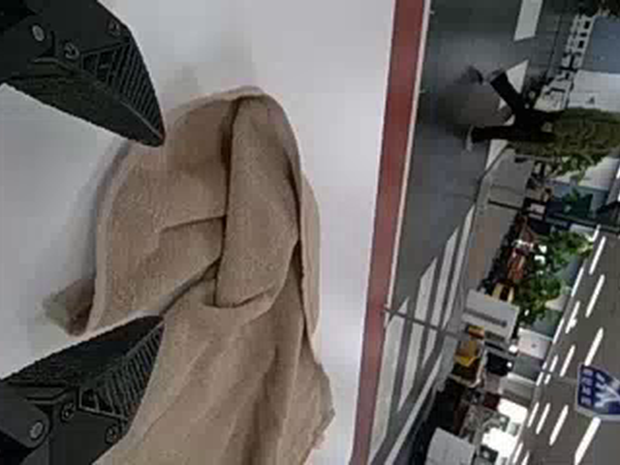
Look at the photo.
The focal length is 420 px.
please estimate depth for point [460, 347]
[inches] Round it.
Looking through the camera, point [460, 347] is about 338 in away.

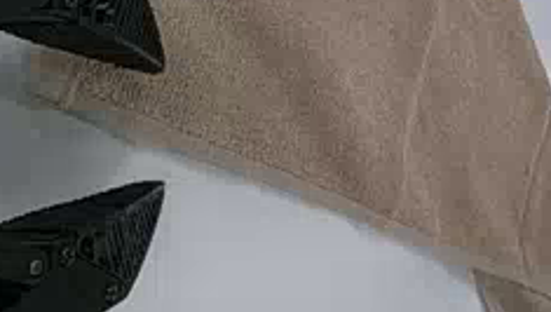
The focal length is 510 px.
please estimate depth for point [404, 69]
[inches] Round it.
Looking through the camera, point [404, 69] is about 12 in away.

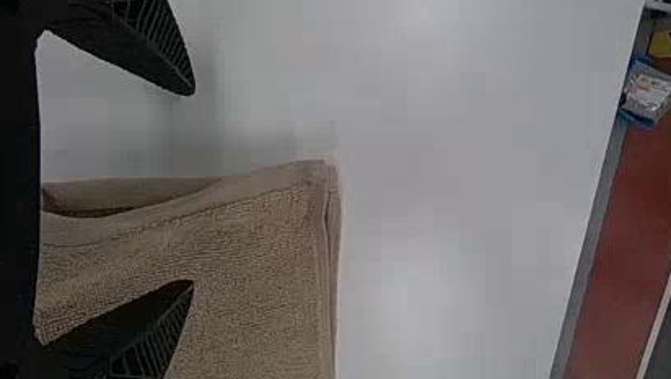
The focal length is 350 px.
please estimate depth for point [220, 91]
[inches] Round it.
Looking through the camera, point [220, 91] is about 7 in away.

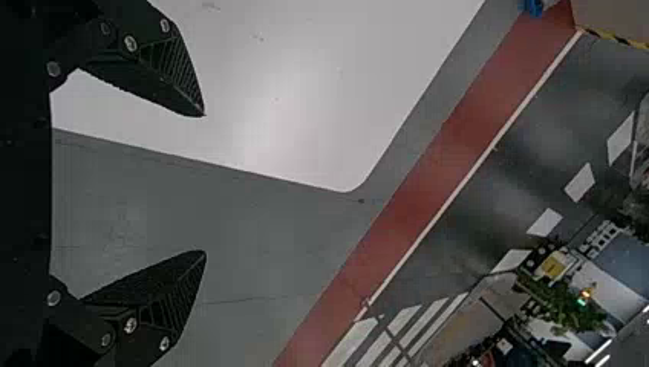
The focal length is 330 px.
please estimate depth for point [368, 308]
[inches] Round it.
Looking through the camera, point [368, 308] is about 125 in away.

